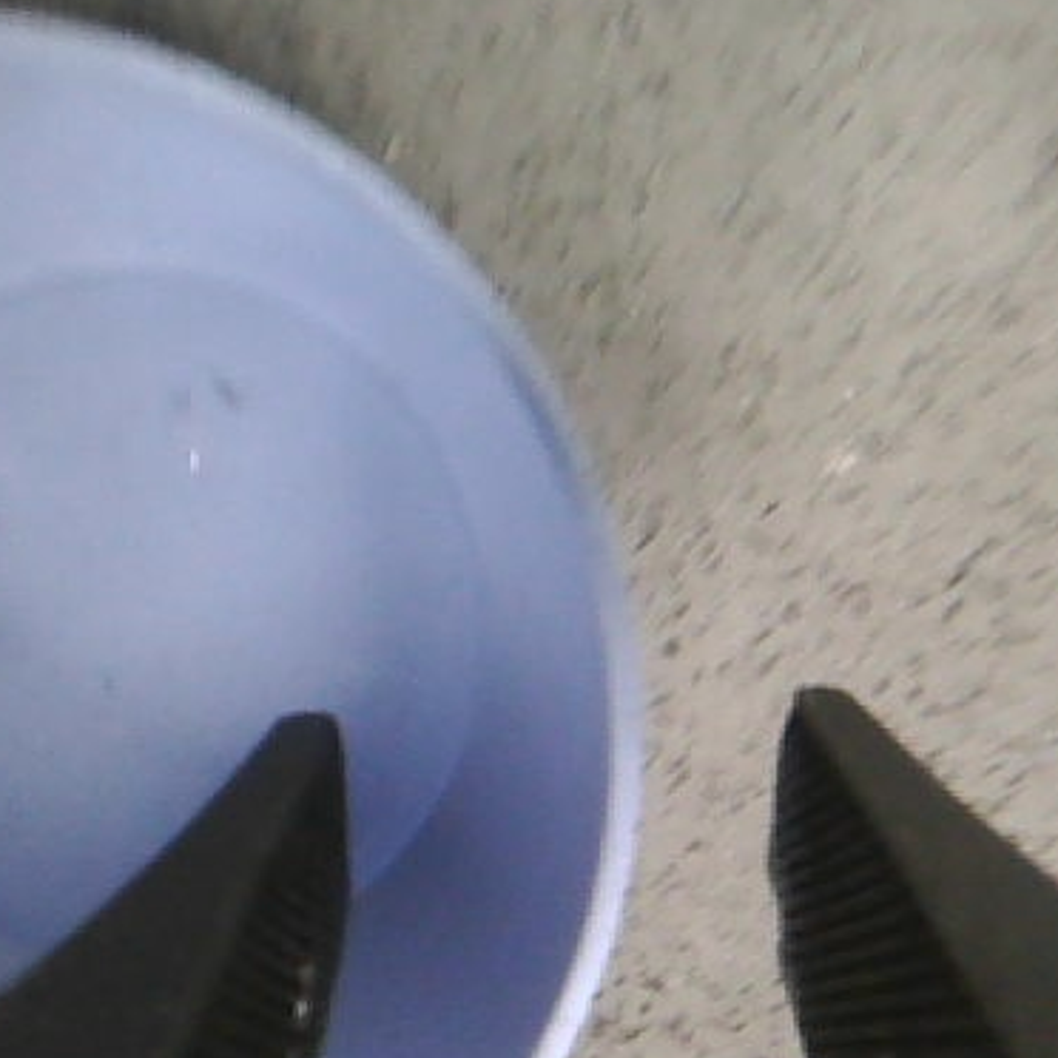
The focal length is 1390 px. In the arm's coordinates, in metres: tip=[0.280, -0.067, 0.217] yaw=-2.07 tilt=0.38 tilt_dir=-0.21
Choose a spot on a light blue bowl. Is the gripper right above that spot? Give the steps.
Light blue bowl: at (95, 433)
Spot straight below the gripper: (601, 734)
Offset right in the image ≈ -0.079 m
Offset up in the image ≈ 0.033 m
Image right, in the arm's axes = (cos(yaw), sin(yaw)) = (cos(-2.07), sin(-2.07)) = (-0.479, -0.878)
Image up, in the arm's axes = (-sin(yaw), cos(yaw)) = (0.878, -0.479)
Move = offset right × image right + offset up × image up = -0.079 × (-0.479, -0.878) + 0.033 × (0.878, -0.479) = (0.067, 0.054) m
Target = tip + move = (0.280, -0.067) + (0.067, 0.054) = (0.347, -0.013) m
Distance to move = √(0.067² + 0.054²) = 0.086 m
Lined up (within 0.02 m)? 0.086 ≥ 0.02, so no
